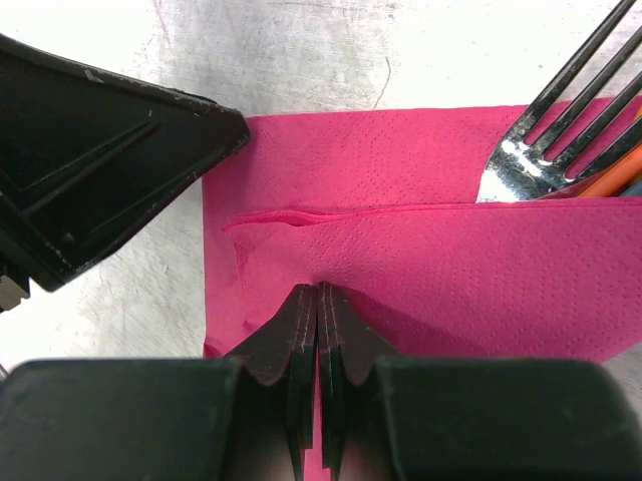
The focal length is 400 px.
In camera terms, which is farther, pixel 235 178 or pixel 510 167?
pixel 235 178

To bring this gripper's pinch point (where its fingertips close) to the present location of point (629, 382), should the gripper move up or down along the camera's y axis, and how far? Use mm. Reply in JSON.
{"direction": "down", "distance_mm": 19}

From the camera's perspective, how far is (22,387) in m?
0.031

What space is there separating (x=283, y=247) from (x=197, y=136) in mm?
50

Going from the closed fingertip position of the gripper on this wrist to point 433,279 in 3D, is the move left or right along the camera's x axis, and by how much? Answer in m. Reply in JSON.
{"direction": "right", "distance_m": 0.037}

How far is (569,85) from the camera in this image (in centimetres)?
10.4

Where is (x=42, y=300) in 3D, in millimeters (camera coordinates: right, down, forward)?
(-210, 46, 297)

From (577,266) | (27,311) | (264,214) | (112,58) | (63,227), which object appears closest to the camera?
(577,266)

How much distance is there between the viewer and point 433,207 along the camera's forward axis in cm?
11.9

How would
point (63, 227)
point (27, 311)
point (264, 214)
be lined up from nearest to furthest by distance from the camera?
1. point (63, 227)
2. point (264, 214)
3. point (27, 311)

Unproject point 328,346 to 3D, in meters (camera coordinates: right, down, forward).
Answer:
(0.002, 0.024, 0.087)

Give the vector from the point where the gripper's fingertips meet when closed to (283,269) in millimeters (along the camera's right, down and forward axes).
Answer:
(-11, -7, 6)

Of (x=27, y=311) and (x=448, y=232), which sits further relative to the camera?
(x=27, y=311)

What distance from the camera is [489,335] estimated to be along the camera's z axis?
11.1cm

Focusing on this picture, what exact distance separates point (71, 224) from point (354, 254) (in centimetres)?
9.0

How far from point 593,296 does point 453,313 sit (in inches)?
1.38

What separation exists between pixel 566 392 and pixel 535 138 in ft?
0.311

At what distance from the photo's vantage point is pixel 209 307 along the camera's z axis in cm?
19.1

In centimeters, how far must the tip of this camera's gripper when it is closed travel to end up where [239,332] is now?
5.2

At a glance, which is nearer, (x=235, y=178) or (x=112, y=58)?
(x=235, y=178)

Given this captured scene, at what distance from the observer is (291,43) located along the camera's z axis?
0.498ft

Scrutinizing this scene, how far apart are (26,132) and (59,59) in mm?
22

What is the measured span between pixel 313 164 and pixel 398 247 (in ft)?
0.155

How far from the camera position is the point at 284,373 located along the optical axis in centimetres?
6.7

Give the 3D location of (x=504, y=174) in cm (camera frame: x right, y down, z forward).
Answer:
(5.3, -1.8, 11.2)

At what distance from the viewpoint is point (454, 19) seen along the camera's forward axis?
11.9 cm

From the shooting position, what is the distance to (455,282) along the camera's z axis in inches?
4.49
